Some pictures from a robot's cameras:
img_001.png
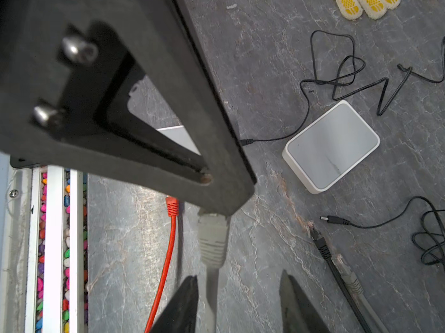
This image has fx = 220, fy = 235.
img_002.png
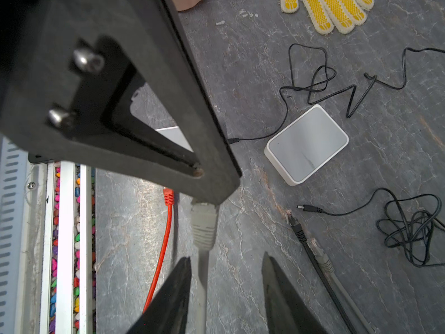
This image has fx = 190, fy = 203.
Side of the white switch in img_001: right.
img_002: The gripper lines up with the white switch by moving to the right.
